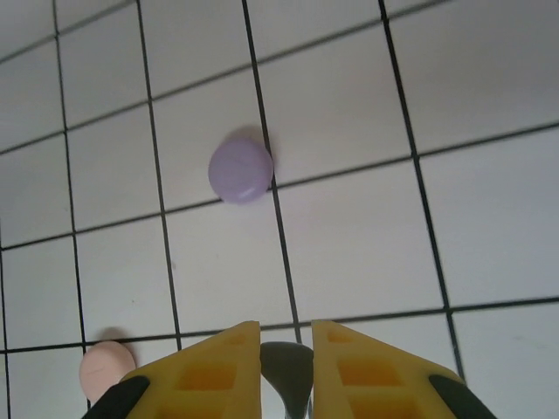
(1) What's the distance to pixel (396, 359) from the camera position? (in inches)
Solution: About 2.7 in from the camera.
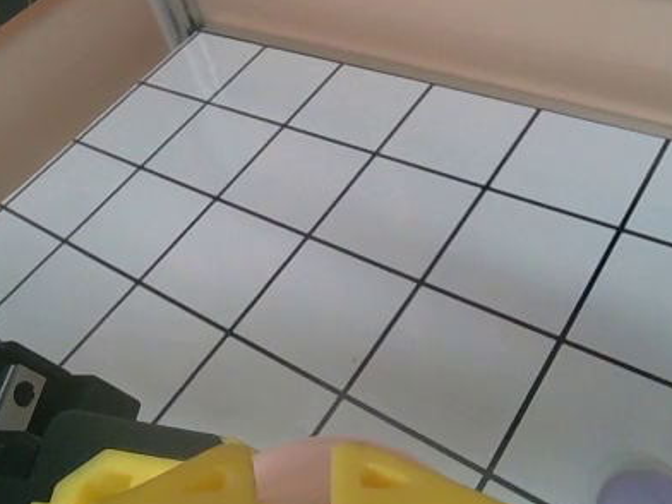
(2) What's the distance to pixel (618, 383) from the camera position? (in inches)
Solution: About 16.3 in from the camera.
